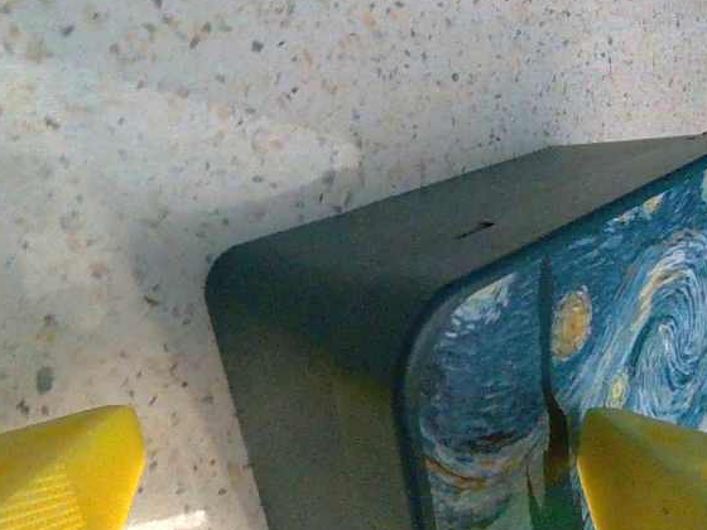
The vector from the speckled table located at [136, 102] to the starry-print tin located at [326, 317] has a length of 6.8 centimeters.
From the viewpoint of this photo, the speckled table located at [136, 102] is 10.7 centimeters away.
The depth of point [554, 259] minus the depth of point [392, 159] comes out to -7.4 centimeters.
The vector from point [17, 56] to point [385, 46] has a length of 9.6 centimeters.
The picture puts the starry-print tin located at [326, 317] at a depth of 8.1 centimeters.
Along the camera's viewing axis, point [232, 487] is 13.4 centimeters out.
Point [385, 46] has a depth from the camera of 14.7 centimeters.
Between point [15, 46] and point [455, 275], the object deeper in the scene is point [15, 46].
